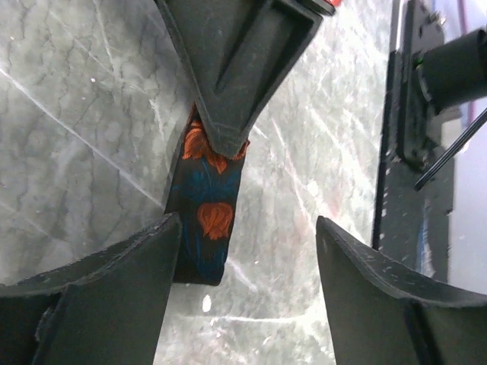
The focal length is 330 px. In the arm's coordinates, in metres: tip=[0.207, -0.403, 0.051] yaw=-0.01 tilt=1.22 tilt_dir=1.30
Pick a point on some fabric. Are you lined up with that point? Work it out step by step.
Fabric: at (204, 186)
Going straight down, the gripper lands at: (224, 227)
Gap right in the image: about -0.012 m
Gap up in the image: about 0.019 m
Image right, in the arm's axes = (cos(yaw), sin(yaw)) = (cos(-0.01), sin(-0.01)) = (1.000, -0.010)
Image up, in the arm's axes = (-sin(yaw), cos(yaw)) = (0.010, 1.000)
Move = gap right * image right + gap up * image up = -0.012 * (1.000, -0.010) + 0.019 * (0.010, 1.000) = (-0.012, 0.019) m
Goal = tip + move = (0.207, -0.403) + (-0.012, 0.019) = (0.195, -0.384) m
Length of the move = sqrt((-0.012)^2 + 0.019^2) = 0.022 m
Lined up (within 0.02 m)? 0.022 >= 0.02, so no
